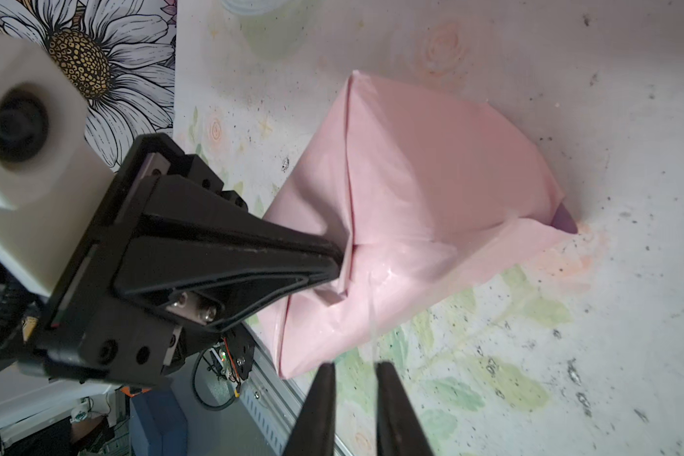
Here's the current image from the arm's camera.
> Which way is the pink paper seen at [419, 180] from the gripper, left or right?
Right, no doubt.
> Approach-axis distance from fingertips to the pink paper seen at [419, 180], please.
4.4 centimetres ahead.
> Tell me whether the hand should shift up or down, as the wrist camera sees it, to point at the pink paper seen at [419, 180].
Shift up, then it points at the pink paper seen at [419, 180].
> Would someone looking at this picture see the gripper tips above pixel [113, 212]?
No.
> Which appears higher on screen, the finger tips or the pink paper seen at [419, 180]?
The pink paper seen at [419, 180] is higher in the picture.
